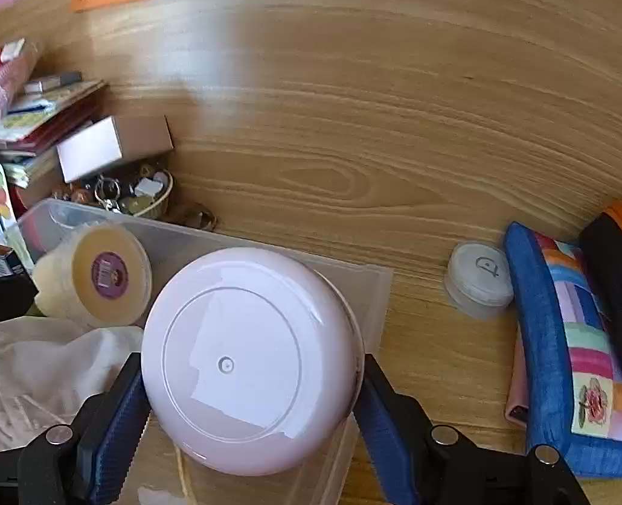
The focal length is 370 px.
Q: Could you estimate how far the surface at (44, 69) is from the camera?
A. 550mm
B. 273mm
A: B
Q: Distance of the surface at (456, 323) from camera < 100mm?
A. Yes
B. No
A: B
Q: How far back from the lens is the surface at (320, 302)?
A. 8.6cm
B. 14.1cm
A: A
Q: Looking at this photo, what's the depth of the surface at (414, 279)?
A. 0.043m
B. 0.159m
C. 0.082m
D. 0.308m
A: D
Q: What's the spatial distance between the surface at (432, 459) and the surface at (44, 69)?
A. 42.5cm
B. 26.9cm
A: A
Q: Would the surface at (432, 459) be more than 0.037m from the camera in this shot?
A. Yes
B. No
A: A
